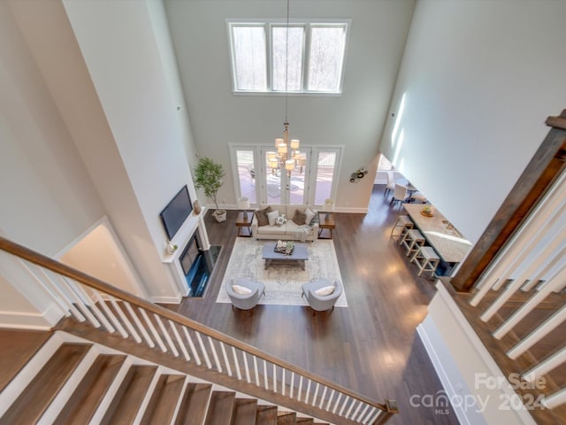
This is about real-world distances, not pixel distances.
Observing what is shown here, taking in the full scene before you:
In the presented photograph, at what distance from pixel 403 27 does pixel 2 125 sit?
23.0ft

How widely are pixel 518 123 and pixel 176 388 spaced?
4.63 m

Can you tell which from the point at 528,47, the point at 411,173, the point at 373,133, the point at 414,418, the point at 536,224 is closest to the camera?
the point at 536,224

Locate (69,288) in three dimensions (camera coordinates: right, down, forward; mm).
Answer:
(-1706, 604, 1753)

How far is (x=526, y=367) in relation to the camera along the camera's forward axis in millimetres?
1188

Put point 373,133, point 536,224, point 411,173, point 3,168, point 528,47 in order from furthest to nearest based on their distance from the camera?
point 373,133 → point 411,173 → point 528,47 → point 3,168 → point 536,224

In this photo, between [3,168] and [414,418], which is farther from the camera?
[414,418]

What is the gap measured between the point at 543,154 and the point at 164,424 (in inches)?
124

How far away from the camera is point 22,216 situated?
7.40 feet

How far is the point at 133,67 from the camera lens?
3.13 metres

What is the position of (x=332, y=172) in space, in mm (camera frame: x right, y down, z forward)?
(1549, -1269, 6922)

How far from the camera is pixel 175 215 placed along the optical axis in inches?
168

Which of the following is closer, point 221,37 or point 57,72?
point 57,72

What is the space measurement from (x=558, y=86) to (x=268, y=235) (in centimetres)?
540

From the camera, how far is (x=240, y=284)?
4.38 metres

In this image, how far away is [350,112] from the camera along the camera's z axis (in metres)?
5.96

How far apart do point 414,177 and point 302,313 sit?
12.1 feet

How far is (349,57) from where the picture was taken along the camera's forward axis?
17.3 feet

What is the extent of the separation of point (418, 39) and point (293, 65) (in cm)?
276

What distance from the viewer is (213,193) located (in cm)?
659

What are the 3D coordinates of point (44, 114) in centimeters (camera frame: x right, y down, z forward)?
(-265, -108, 244)

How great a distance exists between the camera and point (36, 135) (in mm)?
2355

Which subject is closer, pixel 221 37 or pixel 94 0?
pixel 94 0
